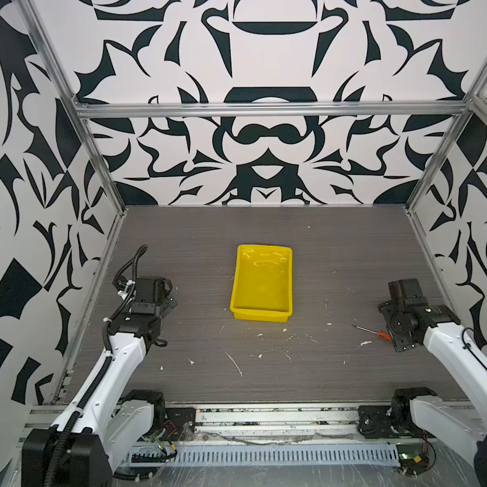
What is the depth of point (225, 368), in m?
0.846
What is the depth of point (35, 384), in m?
0.795
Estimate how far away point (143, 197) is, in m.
1.242
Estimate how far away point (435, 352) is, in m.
0.559
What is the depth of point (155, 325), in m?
0.622
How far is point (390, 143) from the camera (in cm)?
107.0
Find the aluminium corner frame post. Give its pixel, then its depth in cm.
(99, 163), 109.4 cm
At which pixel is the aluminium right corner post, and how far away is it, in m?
(454, 130), 0.996 m
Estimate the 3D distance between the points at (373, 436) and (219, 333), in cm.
46.6
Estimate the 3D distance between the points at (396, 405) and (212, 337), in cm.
49.5
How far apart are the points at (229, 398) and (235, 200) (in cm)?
73.3
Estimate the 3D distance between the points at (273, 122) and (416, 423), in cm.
89.0
